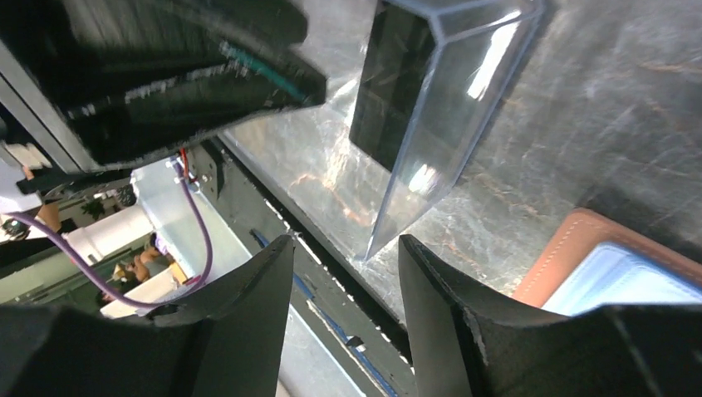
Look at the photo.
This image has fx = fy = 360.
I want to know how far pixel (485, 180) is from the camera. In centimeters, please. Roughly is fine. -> 16 cm
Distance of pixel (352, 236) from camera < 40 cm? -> Yes
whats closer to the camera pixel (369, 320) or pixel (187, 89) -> Pixel (187, 89)
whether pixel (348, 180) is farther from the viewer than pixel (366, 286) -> No
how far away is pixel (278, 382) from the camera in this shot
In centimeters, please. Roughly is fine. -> 61 cm
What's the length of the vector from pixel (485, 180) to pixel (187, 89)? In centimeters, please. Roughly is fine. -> 12 cm
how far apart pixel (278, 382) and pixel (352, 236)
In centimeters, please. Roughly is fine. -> 47 cm
